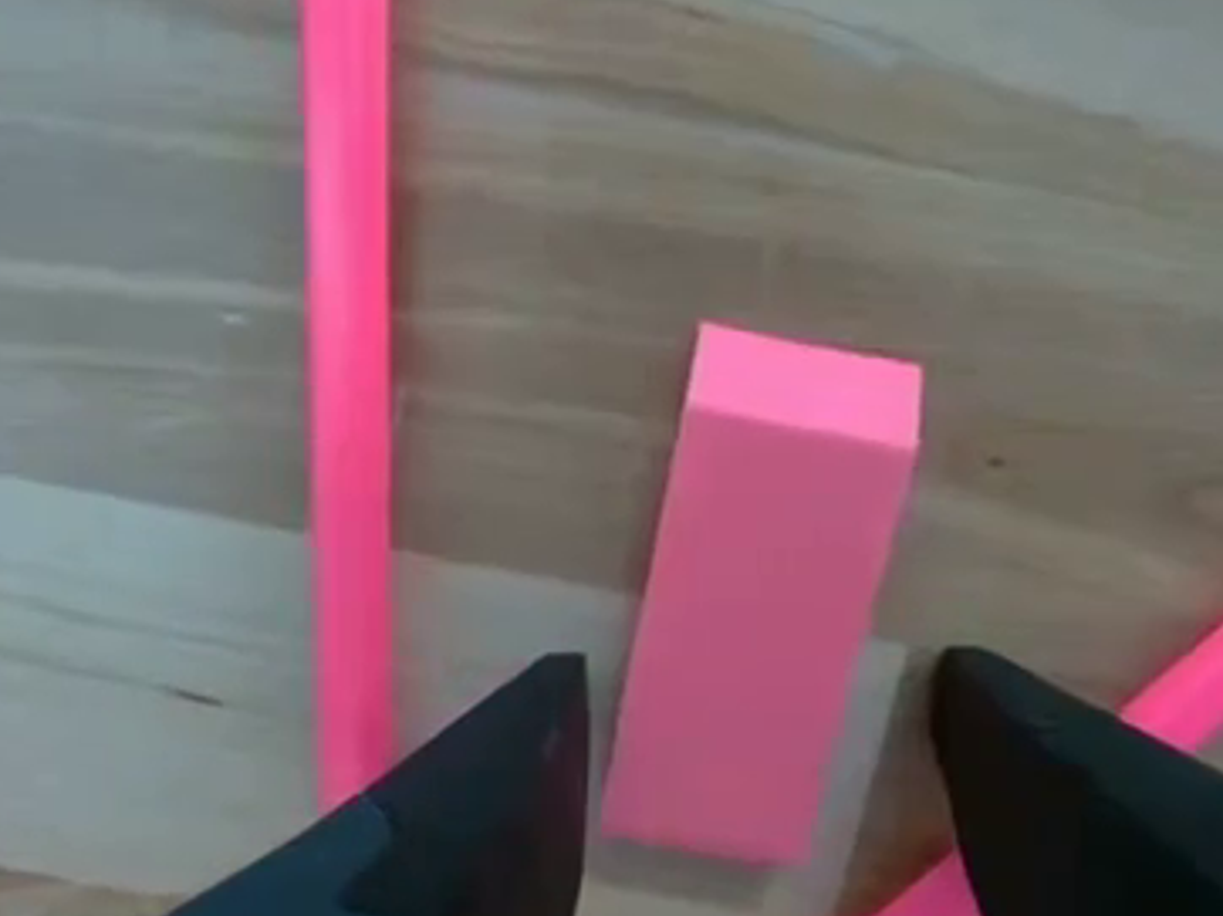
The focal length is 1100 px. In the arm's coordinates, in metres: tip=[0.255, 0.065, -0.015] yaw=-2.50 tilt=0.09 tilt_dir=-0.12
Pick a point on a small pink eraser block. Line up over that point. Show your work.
Small pink eraser block: pixel (795, 458)
Where the gripper would land: (784, 695)
Offset right in the image: about 0.000 m
Offset up in the image: about 0.027 m
Image right, in the arm's axes = (cos(yaw), sin(yaw)) = (cos(-2.50), sin(-2.50)) = (-0.801, -0.598)
Image up, in the arm's axes = (-sin(yaw), cos(yaw)) = (0.598, -0.801)
Move = offset right * image right + offset up * image up = 0.000 * (-0.801, -0.598) + 0.027 * (0.598, -0.801) = (0.016, -0.022) m
Target = tip + move = (0.255, 0.065) + (0.016, -0.022) = (0.271, 0.043) m
Length of the move = sqrt(0.016^2 + (-0.022)^2) = 0.027 m
Already lined up (within 0.02 m)? 0.027 >= 0.02, so no
